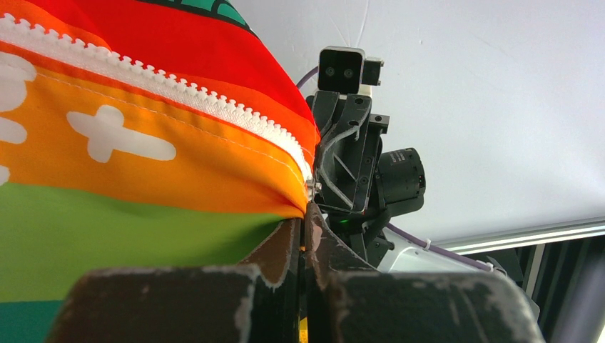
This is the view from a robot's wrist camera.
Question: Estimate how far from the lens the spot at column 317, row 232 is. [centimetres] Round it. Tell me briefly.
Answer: Along the camera's viewing axis, the spot at column 317, row 232 is 11 centimetres out.

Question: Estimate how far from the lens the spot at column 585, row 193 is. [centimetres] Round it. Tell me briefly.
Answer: Along the camera's viewing axis, the spot at column 585, row 193 is 72 centimetres out.

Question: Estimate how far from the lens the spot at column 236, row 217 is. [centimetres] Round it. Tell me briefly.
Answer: Along the camera's viewing axis, the spot at column 236, row 217 is 12 centimetres out.

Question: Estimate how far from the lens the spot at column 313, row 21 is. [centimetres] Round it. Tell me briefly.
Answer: Along the camera's viewing axis, the spot at column 313, row 21 is 54 centimetres out.

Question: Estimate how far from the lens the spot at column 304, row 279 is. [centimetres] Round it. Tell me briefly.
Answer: Along the camera's viewing axis, the spot at column 304, row 279 is 8 centimetres out.

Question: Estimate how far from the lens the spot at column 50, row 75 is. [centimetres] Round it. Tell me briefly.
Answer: Along the camera's viewing axis, the spot at column 50, row 75 is 10 centimetres out.

